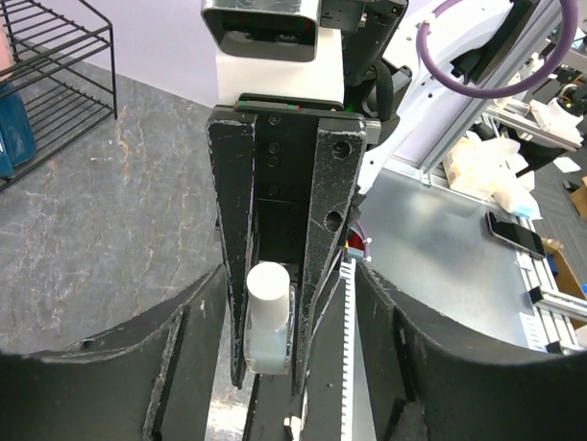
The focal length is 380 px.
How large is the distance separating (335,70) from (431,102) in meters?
0.34

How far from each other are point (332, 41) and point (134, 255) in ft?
1.45

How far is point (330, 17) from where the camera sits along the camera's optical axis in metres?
0.15

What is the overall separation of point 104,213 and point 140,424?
1.759 feet

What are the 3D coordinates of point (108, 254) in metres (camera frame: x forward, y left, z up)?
(0.505, 0.250, -0.045)

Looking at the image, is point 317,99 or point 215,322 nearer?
point 215,322

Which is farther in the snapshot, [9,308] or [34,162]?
[34,162]

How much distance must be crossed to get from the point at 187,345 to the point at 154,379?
22 millimetres

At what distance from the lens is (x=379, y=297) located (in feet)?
0.35

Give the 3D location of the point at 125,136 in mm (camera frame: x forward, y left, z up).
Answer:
(642, 287, 143)

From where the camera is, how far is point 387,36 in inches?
8.68

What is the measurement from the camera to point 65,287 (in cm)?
46.0

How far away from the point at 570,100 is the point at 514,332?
0.95 meters

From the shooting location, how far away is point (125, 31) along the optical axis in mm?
713

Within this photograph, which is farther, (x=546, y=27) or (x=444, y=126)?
(x=444, y=126)

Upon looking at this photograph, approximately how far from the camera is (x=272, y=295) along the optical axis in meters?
0.13

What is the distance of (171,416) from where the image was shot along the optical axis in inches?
3.19

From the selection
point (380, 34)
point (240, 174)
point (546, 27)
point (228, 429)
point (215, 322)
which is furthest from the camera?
point (546, 27)

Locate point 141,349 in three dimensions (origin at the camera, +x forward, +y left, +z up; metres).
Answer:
(0.071, 0.029, -0.025)

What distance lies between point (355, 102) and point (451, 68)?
22.1 cm

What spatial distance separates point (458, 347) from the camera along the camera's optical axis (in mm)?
72

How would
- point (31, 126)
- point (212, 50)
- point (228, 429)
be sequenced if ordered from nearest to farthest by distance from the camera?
point (228, 429) < point (31, 126) < point (212, 50)

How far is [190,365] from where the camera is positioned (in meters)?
0.10
